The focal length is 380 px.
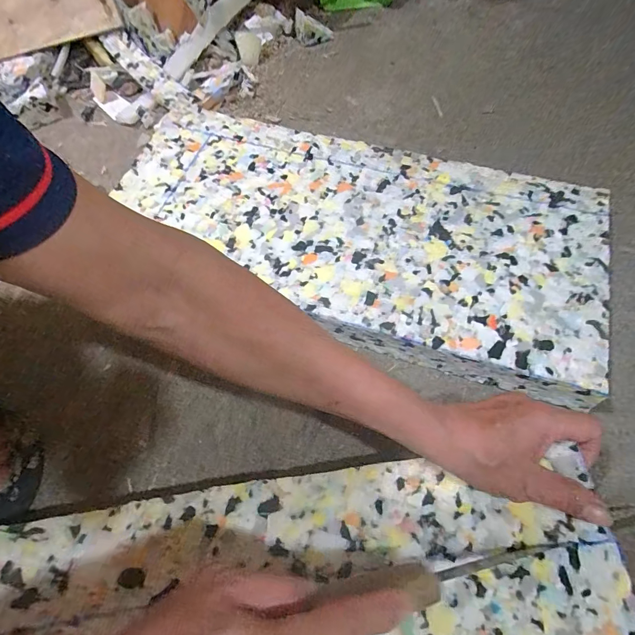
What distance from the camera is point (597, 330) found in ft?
1.24

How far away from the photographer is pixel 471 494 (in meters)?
0.30

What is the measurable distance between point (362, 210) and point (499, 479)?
1.041 ft

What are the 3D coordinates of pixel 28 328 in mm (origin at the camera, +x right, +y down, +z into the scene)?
(-340, 13, 452)

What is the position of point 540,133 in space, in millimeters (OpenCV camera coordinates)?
(330, -273, 569)

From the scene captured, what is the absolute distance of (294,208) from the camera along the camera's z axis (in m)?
0.47

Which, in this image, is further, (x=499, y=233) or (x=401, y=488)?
(x=499, y=233)

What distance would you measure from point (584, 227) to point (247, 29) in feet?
2.12

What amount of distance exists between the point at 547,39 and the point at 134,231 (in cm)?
89.3

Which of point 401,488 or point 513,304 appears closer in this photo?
point 401,488

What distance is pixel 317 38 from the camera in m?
0.72

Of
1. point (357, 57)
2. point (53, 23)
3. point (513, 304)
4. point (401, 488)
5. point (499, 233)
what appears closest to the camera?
point (401, 488)

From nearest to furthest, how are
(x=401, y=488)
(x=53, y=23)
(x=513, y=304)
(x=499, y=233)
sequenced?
1. (x=401, y=488)
2. (x=513, y=304)
3. (x=499, y=233)
4. (x=53, y=23)

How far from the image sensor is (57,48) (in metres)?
0.64

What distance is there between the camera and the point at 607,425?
0.37 meters

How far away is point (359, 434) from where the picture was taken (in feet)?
1.25

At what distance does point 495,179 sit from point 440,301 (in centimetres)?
20.1

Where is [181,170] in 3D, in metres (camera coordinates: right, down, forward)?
(-0.177, -0.191, 0.499)

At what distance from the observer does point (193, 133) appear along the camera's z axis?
53.3 centimetres

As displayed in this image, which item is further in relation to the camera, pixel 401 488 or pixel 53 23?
pixel 53 23

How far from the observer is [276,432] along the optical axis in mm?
384

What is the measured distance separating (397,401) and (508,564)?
14.7cm

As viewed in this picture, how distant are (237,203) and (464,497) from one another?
38.9 cm
